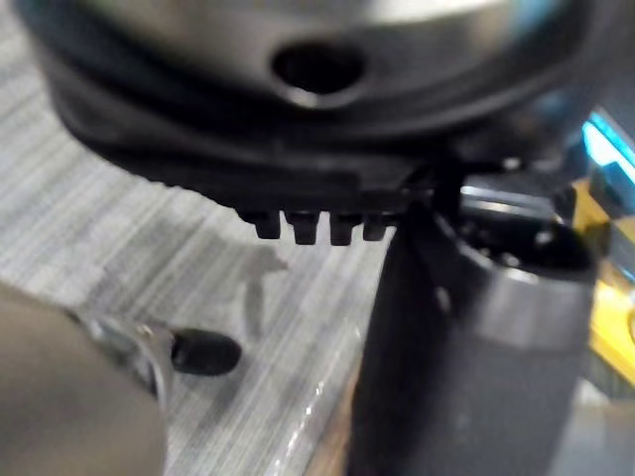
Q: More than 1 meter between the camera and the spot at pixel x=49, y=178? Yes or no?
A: No.
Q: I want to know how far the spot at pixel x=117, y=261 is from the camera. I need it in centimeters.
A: 52.4 centimeters.
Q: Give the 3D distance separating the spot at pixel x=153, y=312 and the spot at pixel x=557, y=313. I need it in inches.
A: 23.8 inches.
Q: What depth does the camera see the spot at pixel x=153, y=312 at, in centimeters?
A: 52.7 centimeters.
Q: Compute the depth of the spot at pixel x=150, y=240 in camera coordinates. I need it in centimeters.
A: 54.6 centimeters.
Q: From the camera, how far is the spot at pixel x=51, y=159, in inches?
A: 20.3 inches.
